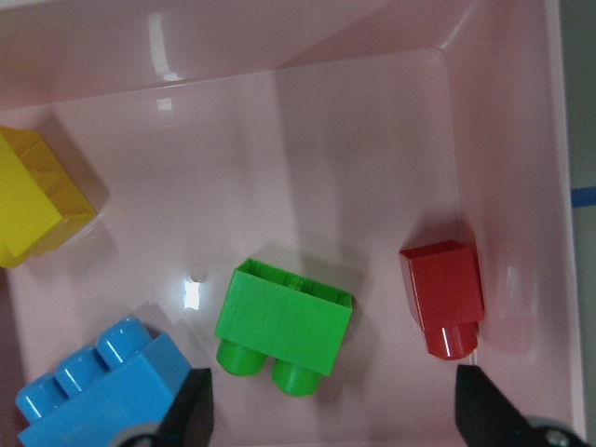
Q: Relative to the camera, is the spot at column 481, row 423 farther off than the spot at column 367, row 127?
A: nope
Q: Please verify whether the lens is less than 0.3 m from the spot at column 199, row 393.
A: yep
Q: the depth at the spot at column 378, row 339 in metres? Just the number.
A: 0.251
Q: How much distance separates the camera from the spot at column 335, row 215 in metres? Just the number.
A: 0.247
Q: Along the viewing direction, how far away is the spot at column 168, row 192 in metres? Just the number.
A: 0.256
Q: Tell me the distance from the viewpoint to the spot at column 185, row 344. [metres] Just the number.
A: 0.263
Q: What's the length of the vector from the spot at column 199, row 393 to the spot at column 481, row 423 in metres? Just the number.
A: 0.083
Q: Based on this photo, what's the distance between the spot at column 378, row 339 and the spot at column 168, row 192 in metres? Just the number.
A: 0.150
